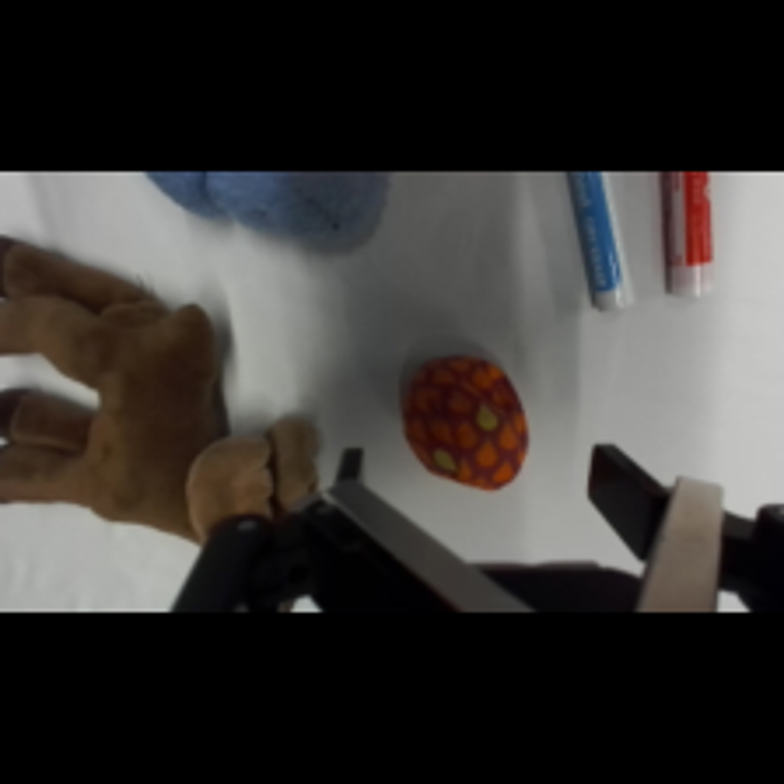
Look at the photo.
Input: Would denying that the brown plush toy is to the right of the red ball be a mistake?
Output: no
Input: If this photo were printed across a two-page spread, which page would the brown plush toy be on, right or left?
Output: left
